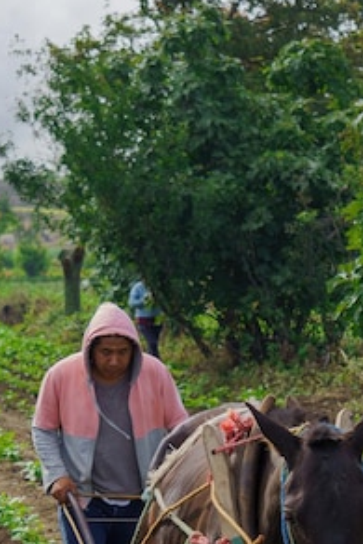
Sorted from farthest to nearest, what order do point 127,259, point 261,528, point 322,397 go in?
1. point 127,259
2. point 322,397
3. point 261,528

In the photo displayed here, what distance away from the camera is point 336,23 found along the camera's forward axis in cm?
2867

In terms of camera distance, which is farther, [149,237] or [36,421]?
[149,237]

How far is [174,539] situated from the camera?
17.6 ft

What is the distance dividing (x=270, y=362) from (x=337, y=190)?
232 cm

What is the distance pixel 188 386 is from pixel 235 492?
12318mm

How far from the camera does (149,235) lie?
670 inches

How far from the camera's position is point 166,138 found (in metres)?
17.0

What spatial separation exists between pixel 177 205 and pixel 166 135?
0.96 m

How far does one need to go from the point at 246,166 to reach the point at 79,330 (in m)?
7.96

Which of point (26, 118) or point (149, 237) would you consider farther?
point (26, 118)

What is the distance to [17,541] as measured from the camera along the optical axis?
32.8ft

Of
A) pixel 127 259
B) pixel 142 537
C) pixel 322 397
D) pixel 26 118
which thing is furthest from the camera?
pixel 26 118

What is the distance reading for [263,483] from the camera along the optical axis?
4.55 meters

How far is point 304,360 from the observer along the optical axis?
1655 cm

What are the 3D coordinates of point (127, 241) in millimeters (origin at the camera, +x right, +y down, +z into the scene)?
(-692, -391, 17142)

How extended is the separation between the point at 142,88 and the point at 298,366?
4242 millimetres

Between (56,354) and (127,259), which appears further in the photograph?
(56,354)

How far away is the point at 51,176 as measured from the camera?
75.3 feet

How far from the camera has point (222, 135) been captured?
17.2 metres

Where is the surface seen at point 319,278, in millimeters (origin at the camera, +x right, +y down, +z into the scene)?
(1699, 83, 16523)

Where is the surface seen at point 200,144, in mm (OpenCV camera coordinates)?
(234, -1611, 17105)

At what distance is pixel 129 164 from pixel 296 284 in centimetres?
261
